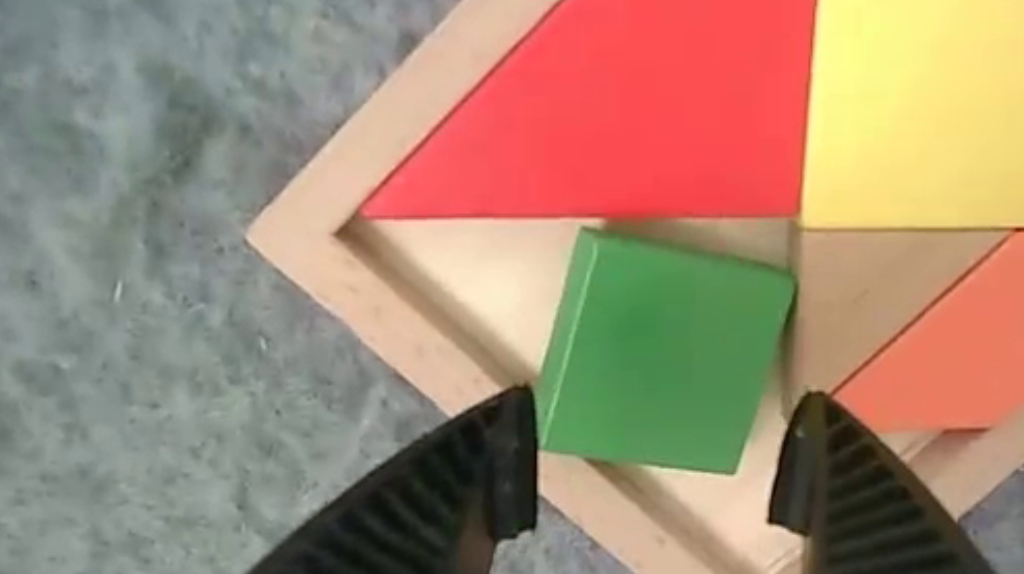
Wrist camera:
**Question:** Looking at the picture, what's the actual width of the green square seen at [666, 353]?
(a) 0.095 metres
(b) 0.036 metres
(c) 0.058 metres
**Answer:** (b)

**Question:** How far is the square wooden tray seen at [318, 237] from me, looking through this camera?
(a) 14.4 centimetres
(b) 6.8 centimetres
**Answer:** (a)

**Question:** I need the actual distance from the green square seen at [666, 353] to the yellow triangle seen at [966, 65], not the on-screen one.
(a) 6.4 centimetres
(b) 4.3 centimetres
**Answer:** (a)

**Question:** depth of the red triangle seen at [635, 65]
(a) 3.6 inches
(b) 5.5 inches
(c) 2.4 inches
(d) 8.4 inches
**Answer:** (b)

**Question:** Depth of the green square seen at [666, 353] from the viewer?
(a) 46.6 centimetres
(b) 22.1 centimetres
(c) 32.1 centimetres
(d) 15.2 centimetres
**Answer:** (d)

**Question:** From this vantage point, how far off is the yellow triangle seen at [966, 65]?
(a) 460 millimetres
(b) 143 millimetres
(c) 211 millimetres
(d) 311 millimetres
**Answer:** (b)

